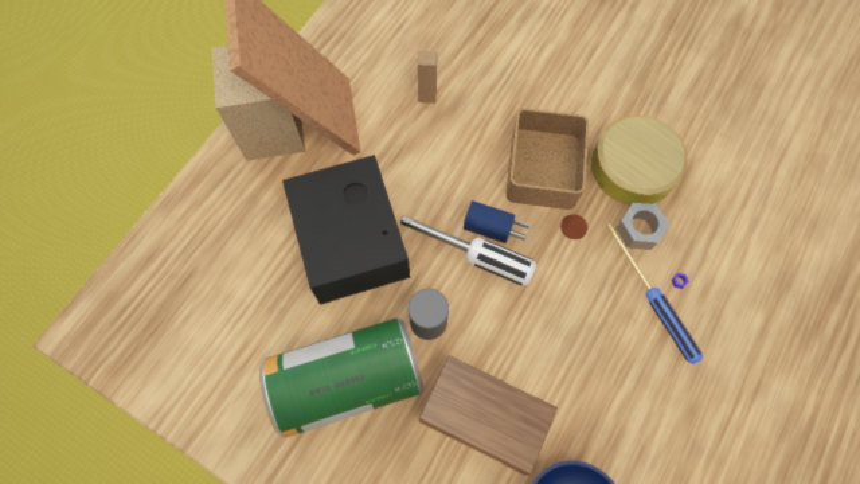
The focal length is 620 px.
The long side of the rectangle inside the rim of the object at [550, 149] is 79 millimeters.
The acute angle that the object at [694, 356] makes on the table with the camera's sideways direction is 63°.
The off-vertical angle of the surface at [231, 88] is 90°.
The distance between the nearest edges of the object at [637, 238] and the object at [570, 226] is 27 millimeters.
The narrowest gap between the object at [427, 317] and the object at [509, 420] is 23 millimeters.
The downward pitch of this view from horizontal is 69°.
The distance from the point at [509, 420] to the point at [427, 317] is 105 millimeters.
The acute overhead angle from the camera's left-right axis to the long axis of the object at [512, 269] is 25°.
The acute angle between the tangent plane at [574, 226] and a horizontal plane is 0°.
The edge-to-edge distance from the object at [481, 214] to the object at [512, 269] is 6 millimeters.
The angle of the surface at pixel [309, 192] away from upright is 90°.
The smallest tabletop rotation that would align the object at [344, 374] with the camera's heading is 72°.
